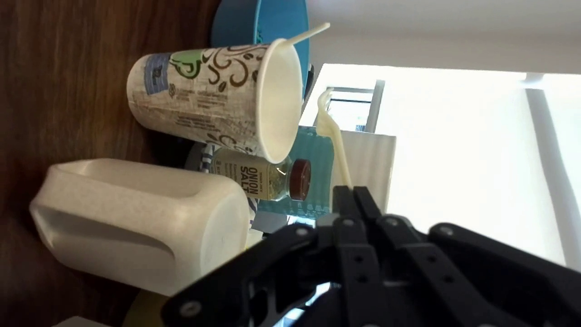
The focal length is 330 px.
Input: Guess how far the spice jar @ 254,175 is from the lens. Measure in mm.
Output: 350 mm
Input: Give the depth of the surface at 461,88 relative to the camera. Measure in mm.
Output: 1456 mm
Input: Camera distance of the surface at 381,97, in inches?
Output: 60.7 in
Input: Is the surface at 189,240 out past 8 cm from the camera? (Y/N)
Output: Y
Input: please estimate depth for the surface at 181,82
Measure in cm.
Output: 22.9 cm
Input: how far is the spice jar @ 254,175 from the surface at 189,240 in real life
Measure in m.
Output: 0.177 m
